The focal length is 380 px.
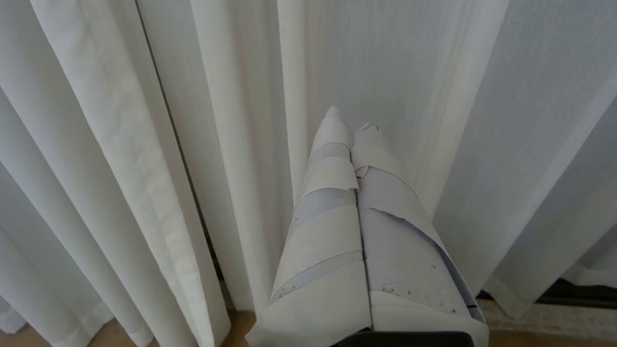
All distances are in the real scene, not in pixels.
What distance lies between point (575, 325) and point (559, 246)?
0.322 meters

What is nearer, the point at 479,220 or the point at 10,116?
the point at 10,116

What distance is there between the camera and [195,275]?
66.5 centimetres

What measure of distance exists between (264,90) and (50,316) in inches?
31.52

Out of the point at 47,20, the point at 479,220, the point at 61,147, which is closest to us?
the point at 47,20

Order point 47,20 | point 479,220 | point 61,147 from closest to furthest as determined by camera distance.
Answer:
point 47,20
point 61,147
point 479,220

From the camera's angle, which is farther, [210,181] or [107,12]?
[210,181]

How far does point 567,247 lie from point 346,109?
0.550 m

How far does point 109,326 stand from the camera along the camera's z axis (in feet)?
3.266

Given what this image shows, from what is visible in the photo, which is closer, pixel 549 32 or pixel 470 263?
pixel 549 32

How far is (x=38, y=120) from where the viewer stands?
0.470 metres

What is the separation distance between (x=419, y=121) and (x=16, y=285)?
901 mm

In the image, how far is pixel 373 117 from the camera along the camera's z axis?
0.600m

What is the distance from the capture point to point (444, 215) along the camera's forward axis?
802 mm

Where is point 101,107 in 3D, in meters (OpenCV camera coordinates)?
(-0.238, -0.077, 0.443)

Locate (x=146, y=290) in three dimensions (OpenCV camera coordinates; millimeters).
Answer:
(-307, 222, 732)

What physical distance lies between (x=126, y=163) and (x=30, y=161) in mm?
194

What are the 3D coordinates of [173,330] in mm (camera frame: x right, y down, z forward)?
(-284, 332, 816)

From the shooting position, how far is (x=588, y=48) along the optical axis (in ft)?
1.570

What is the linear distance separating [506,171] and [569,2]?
28.8 cm

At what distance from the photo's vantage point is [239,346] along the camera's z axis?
95.7 centimetres

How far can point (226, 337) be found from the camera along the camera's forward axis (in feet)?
3.188

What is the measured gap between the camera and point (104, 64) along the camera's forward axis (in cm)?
42.5
